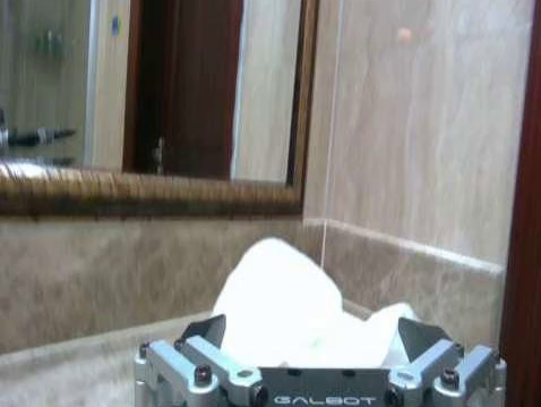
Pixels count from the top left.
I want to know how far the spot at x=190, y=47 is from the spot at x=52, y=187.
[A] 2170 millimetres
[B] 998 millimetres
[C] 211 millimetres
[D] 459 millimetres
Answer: B
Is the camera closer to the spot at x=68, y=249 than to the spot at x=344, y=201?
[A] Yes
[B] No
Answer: A
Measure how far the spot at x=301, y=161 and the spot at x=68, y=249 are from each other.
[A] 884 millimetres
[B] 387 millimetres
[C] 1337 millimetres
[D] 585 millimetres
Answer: B
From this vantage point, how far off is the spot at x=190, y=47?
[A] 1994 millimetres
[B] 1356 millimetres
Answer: B
